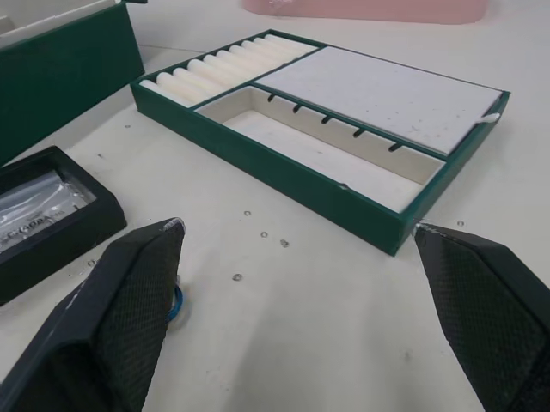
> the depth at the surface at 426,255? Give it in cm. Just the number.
9.6
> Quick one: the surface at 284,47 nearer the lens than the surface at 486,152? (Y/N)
N
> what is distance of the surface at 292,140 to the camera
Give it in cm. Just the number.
21.3
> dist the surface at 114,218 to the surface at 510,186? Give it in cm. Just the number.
21.4
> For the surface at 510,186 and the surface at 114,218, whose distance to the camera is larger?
surface at 510,186
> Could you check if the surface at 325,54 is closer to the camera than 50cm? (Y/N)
Y
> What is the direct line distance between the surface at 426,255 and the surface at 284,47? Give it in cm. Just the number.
26.1
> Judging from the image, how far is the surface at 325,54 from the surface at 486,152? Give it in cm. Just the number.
14.4
